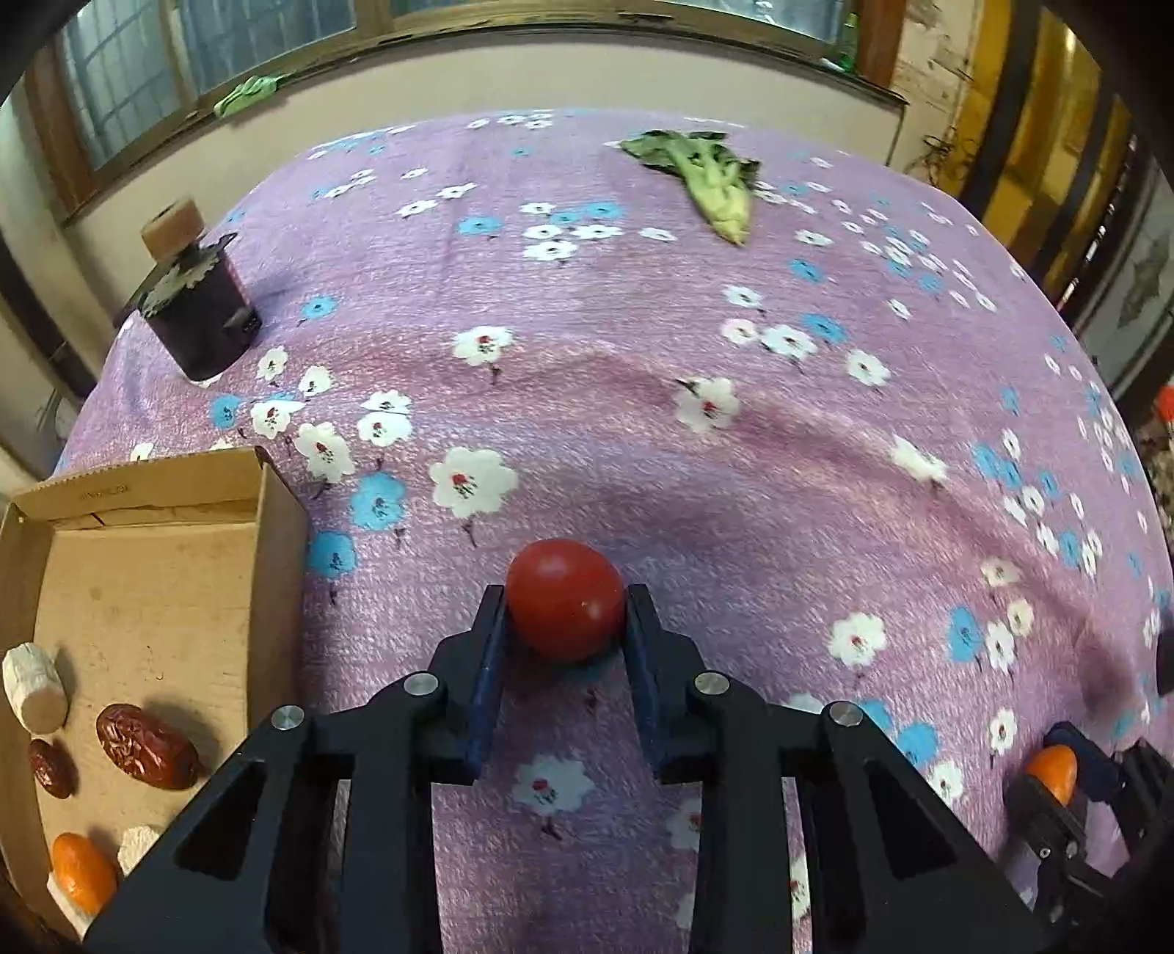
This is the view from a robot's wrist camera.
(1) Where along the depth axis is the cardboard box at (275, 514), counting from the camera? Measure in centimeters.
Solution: 11.2 cm.
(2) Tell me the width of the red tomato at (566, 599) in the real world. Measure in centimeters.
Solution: 3.0 cm.
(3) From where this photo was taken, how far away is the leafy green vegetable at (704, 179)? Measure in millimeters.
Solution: 240 mm.
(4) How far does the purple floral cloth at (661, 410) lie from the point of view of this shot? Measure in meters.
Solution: 0.153 m.
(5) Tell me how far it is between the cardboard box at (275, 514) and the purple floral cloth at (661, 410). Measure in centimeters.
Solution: 12.9 cm.
